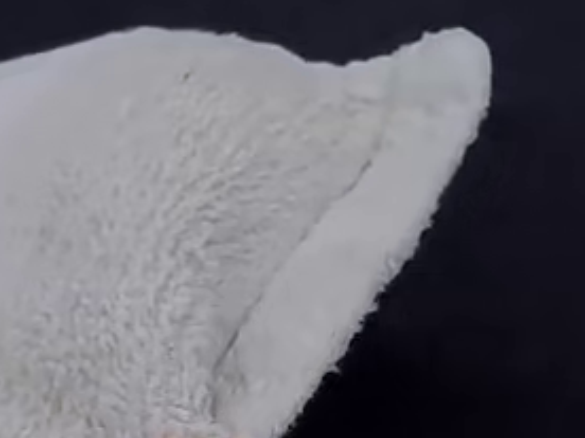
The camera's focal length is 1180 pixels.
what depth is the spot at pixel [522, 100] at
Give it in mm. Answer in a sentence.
The spot at pixel [522, 100] has a depth from the camera of 221mm.
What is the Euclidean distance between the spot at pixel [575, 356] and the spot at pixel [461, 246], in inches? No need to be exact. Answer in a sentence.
The direct distance between the spot at pixel [575, 356] and the spot at pixel [461, 246] works out to 1in.
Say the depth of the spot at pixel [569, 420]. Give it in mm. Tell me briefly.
The spot at pixel [569, 420] is at a depth of 191mm.
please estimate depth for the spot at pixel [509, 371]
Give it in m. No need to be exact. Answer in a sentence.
The z-distance from the camera to the spot at pixel [509, 371] is 0.20m.
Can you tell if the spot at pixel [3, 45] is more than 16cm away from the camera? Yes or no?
yes
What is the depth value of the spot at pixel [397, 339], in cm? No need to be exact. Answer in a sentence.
The spot at pixel [397, 339] appears at a camera distance of 20cm.
